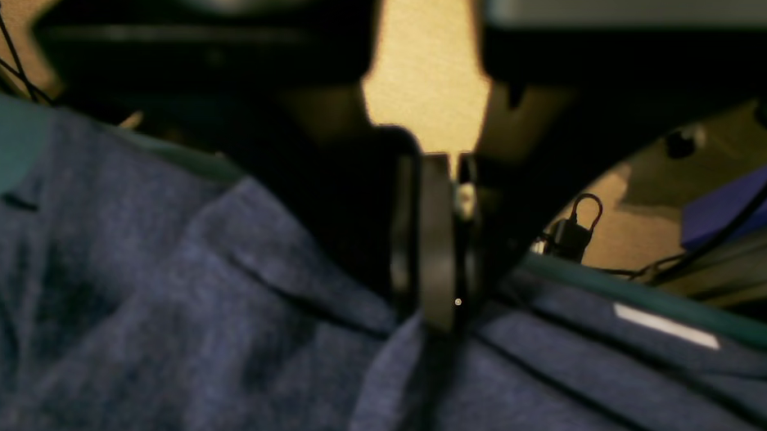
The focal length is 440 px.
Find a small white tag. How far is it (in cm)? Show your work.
Position in the image: (665, 325)
Edges: (613, 308), (719, 344)
Size in pixels = sqrt((719 - 613)^2 + (344 - 308)^2) = 112 px
True size ≈ 3.6 cm
Depth = focal length * true size / size in pixels = 440 * 3.6 / 112 = 14.1 cm
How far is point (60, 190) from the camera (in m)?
0.106
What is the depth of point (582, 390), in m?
0.122
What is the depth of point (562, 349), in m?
0.124
